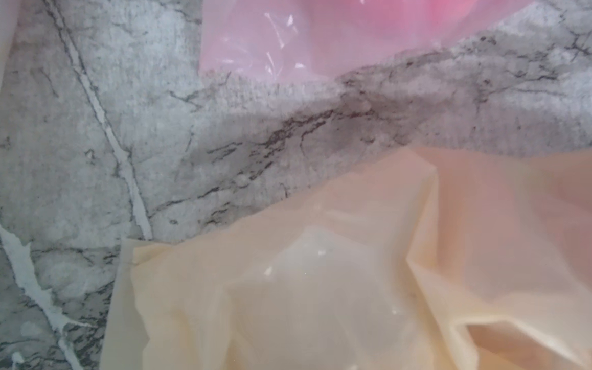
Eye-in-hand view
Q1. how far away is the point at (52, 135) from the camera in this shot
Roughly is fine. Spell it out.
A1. Fourteen centimetres.

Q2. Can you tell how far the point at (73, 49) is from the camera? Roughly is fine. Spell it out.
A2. Fifteen centimetres.

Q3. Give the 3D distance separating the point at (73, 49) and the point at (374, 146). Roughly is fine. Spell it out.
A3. Fourteen centimetres.

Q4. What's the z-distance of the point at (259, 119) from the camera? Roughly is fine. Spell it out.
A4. Fifteen centimetres.

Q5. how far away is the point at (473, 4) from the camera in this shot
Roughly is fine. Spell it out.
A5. Thirteen centimetres.

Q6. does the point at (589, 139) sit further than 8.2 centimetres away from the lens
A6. Yes.

